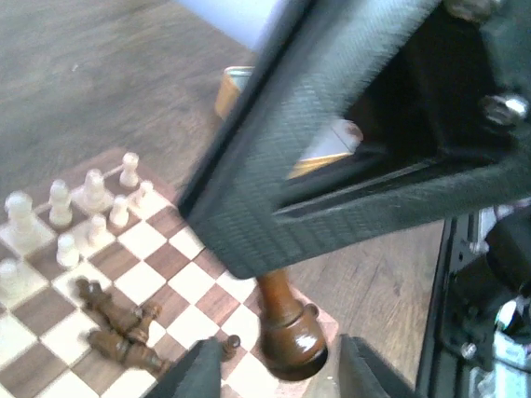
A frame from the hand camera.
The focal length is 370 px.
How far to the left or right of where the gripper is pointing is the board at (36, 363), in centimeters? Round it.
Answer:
16 centimeters left
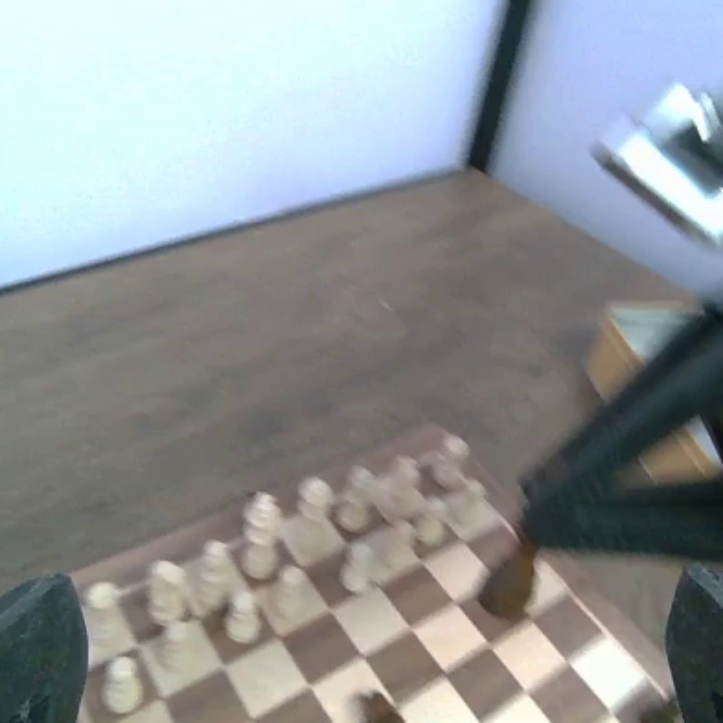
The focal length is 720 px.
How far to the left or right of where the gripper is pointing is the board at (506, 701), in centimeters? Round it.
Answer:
6 centimeters right
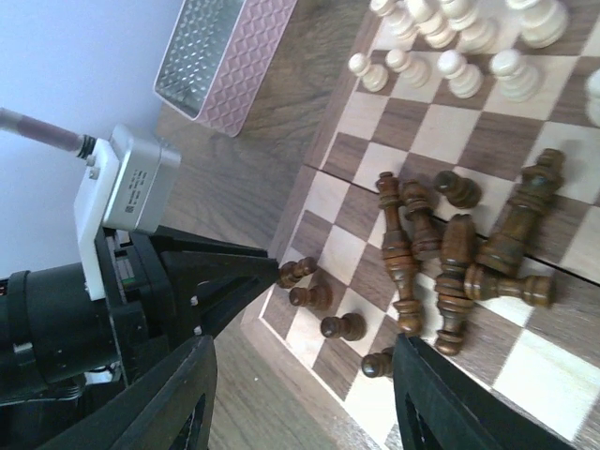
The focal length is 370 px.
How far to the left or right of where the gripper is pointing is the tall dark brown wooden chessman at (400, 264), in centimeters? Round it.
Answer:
5 centimeters right
